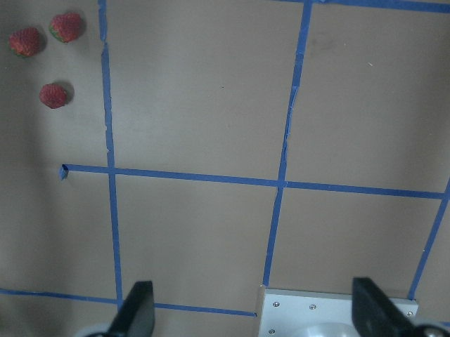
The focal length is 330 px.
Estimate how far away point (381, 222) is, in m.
0.48
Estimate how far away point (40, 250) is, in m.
0.53
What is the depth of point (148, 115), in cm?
43.5
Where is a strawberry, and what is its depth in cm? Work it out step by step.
Position in the image: (65, 27)
Edge pixels: (65, 14), (65, 42)
Span in pixels = 42 - 14 = 28 px
Physical span ≈ 3.1 cm
Depth = focal length × physical span / span in pixels = 330 × 3.1 / 28 = 36.5 cm
